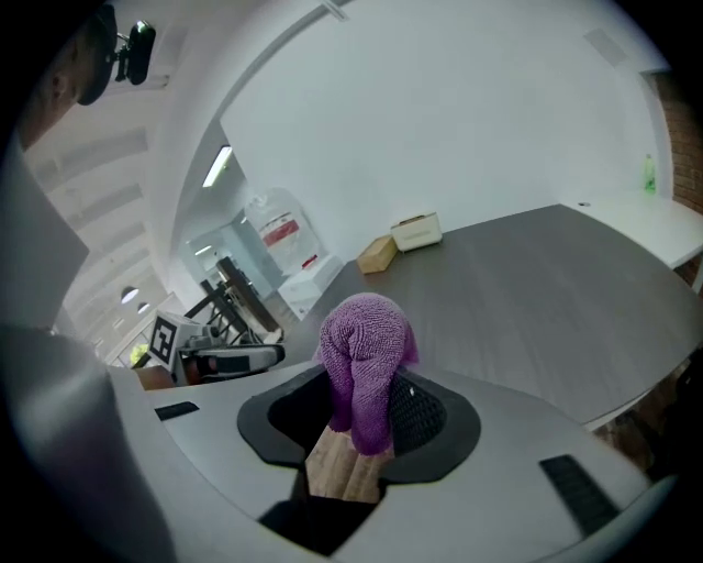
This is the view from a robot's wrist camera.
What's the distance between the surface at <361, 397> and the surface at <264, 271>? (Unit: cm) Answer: About 425.9 centimetres.
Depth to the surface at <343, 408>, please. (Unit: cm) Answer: About 9.1 centimetres.
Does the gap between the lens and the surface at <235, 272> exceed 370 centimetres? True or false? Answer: False.
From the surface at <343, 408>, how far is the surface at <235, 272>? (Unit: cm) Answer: About 227.3 centimetres.
